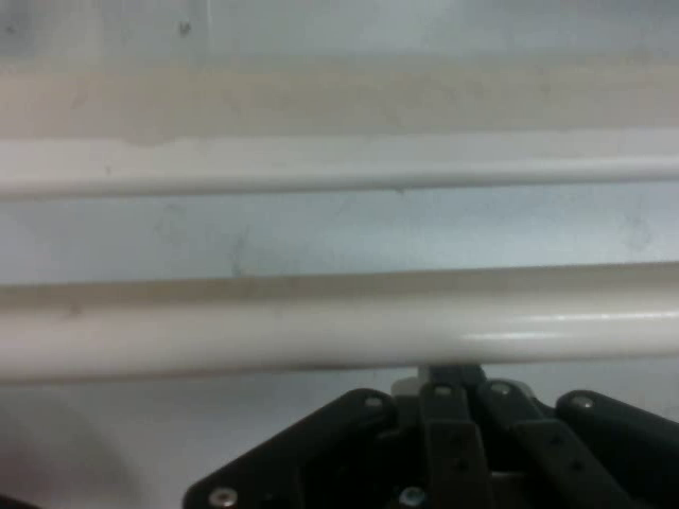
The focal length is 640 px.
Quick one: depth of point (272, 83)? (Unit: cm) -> 12.2 centimeters or so.
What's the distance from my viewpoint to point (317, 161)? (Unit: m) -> Estimated at 0.116 meters.
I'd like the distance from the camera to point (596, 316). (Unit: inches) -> About 5.8 inches.
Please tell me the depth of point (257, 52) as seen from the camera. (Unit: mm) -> 295 millimeters, roughly.
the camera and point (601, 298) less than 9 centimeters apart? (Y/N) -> N
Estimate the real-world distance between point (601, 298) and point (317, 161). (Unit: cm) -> 7.7 centimeters
